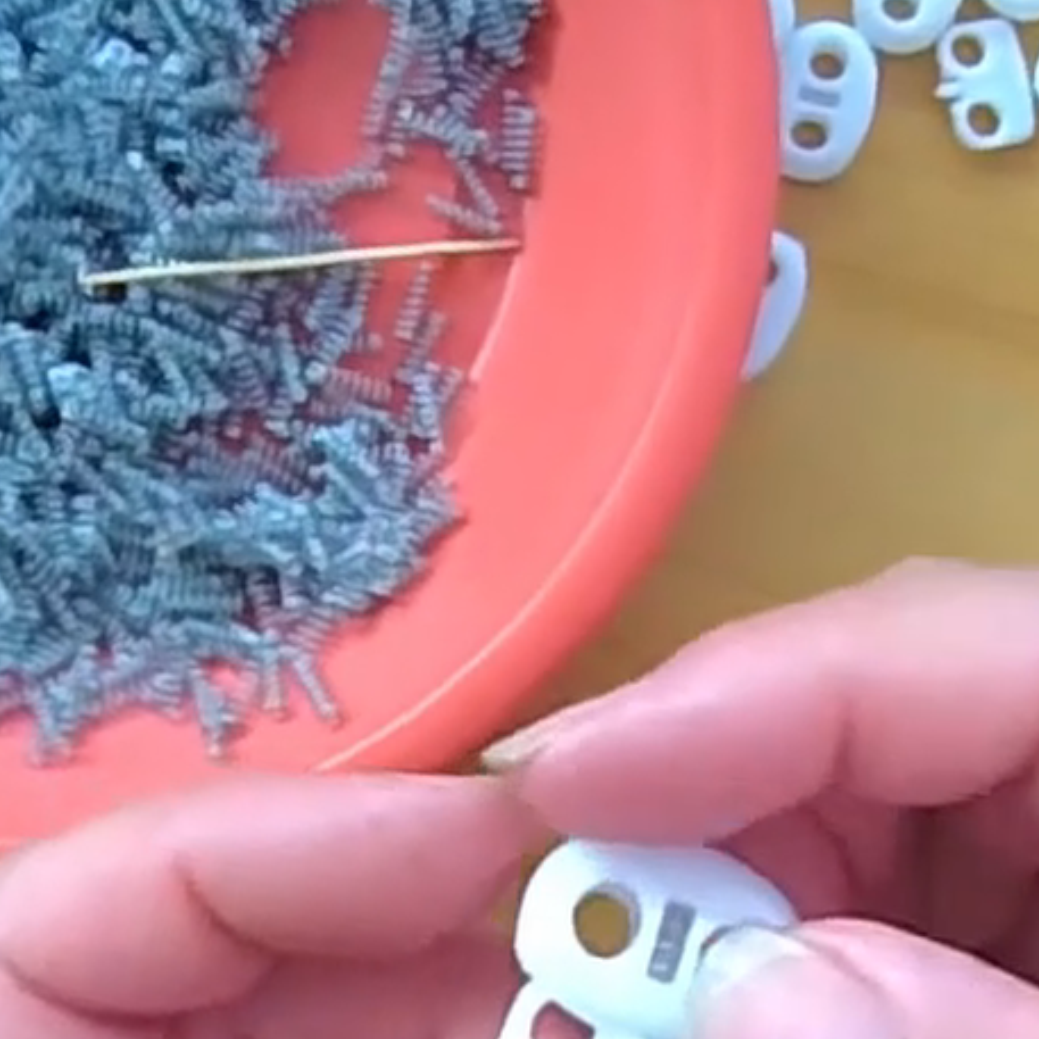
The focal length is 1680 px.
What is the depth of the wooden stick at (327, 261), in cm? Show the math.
Endpoints: (78, 280), (522, 242)
Actual span ≈ 6.3 cm
Span in the image = sqrt((522 - 78)^2 + (280 - 242)^2) = 446 px
Depth = focal length * actual span / span in the image = 1680 * 6.3 / 446 = 23.7 cm
